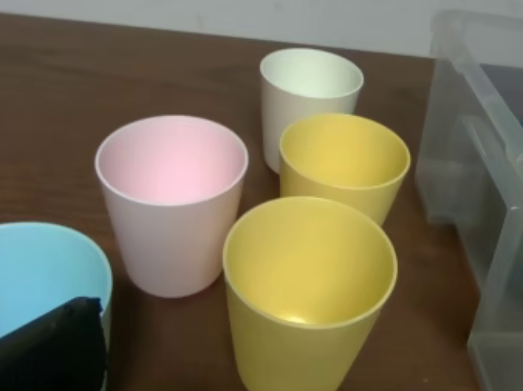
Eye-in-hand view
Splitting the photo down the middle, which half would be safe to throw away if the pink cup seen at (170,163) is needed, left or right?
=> right
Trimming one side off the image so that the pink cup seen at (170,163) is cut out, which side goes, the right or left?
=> left
